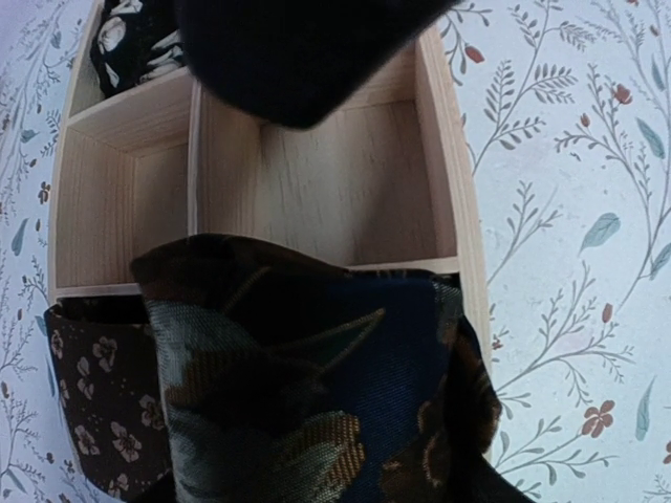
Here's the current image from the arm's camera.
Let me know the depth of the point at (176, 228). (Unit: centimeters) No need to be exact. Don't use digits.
sixteen centimetres
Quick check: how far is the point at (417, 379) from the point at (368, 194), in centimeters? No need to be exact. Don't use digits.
ten centimetres
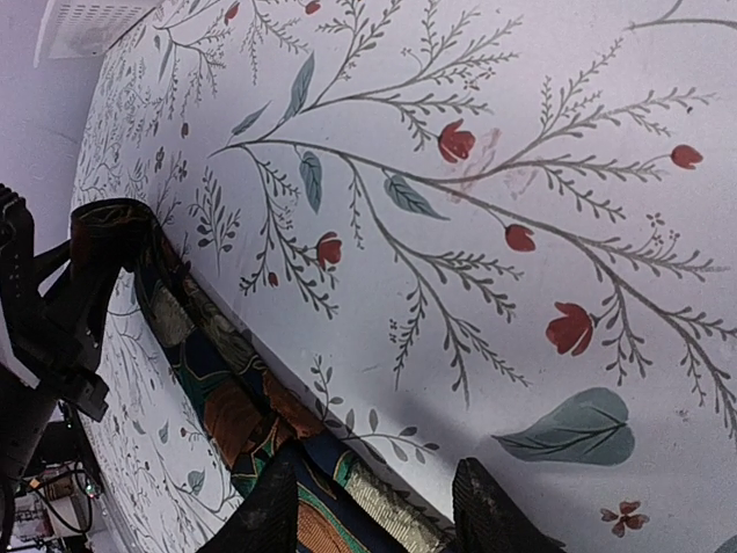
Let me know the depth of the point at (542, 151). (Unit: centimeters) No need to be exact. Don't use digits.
eight centimetres
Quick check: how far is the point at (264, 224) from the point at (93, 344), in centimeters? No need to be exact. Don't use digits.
fourteen centimetres
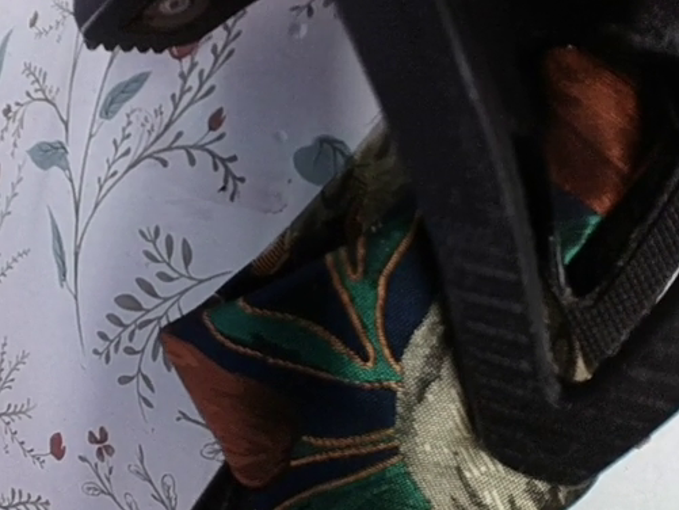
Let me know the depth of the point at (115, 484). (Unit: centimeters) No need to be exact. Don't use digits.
thirteen centimetres
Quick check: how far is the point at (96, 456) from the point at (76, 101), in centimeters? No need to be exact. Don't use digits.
twelve centimetres
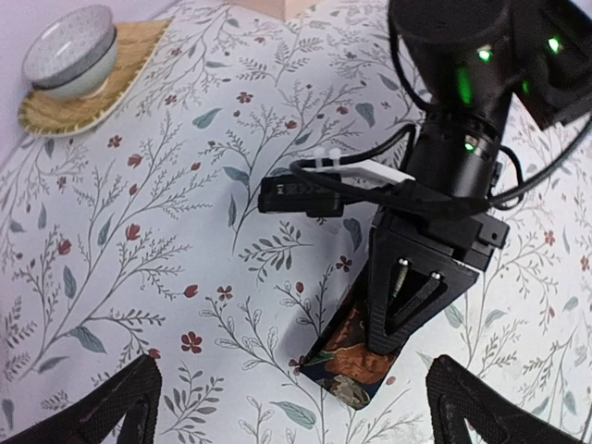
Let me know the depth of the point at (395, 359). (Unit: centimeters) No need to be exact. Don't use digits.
eighteen centimetres
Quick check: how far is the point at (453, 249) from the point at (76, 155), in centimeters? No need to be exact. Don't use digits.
thirty-five centimetres
